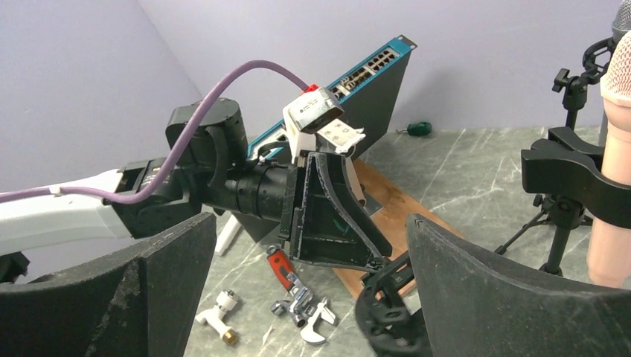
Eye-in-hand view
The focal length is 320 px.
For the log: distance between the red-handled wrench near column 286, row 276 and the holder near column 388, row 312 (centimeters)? 42.3 centimeters.
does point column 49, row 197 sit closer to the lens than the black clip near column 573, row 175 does No.
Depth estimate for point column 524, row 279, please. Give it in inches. 2.8 inches.
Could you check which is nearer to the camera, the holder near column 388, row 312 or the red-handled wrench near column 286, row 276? The holder.
